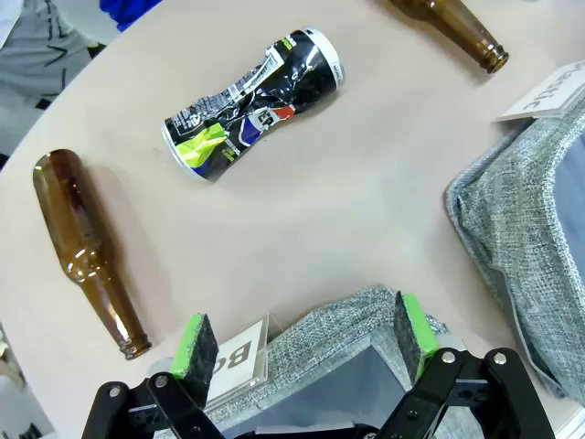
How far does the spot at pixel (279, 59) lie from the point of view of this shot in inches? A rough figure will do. 8 inches.
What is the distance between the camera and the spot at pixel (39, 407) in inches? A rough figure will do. 11 inches.
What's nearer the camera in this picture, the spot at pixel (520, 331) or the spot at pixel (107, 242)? The spot at pixel (520, 331).
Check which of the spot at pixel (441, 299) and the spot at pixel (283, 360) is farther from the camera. The spot at pixel (441, 299).
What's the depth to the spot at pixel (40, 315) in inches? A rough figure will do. 11 inches.
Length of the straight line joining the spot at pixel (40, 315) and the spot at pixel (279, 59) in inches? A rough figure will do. 14 inches.
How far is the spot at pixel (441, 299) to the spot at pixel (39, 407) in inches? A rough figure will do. 18 inches.
